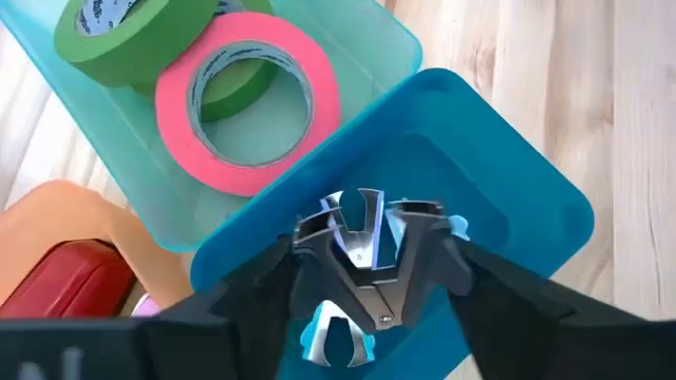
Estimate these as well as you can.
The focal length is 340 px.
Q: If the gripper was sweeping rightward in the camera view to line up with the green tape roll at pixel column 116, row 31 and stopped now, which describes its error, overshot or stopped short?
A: overshot
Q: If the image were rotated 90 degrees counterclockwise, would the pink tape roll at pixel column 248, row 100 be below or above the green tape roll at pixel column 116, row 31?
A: above
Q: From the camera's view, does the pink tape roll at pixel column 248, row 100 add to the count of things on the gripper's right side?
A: no
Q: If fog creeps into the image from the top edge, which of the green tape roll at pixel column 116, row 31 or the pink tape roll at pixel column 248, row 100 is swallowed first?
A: the green tape roll
